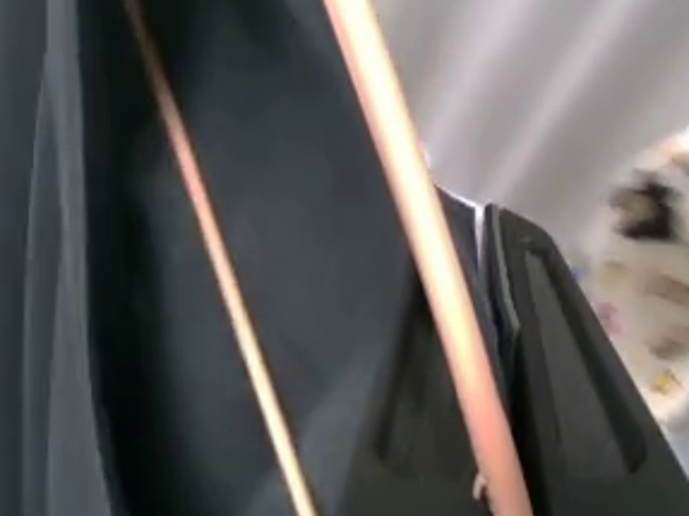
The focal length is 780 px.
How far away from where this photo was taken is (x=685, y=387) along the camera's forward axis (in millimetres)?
619

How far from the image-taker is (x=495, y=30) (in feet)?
4.540

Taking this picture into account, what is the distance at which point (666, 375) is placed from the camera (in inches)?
24.20

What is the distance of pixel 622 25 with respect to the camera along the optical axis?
1.186m

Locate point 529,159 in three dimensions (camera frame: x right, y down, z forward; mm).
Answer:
(350, -187, 1439)

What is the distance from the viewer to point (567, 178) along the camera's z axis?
4.578ft

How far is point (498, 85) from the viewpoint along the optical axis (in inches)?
56.28

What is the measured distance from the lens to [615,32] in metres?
1.197

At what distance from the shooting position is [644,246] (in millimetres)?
518

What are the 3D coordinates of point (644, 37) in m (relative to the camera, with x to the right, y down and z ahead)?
(0.468, -0.346, 1.168)

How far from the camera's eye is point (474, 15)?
141.1 cm
